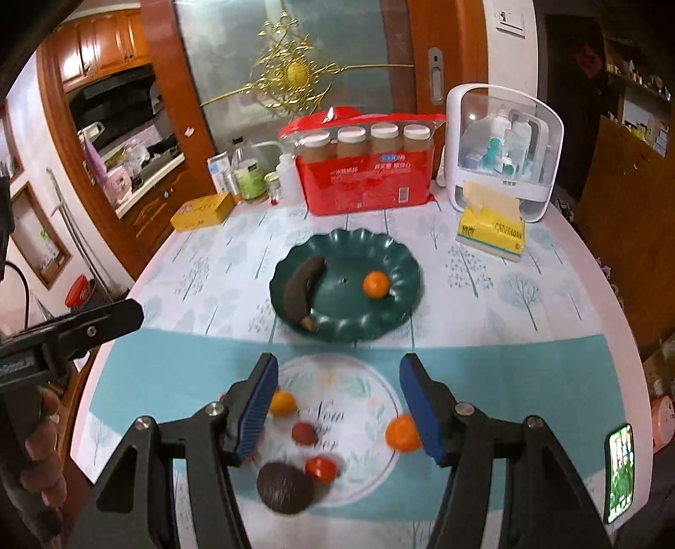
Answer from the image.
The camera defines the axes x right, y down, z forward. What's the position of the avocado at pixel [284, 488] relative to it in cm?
(-5.2, 19.2, 19.2)

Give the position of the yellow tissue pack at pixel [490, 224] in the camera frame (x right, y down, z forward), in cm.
(27.8, -12.1, 40.1)

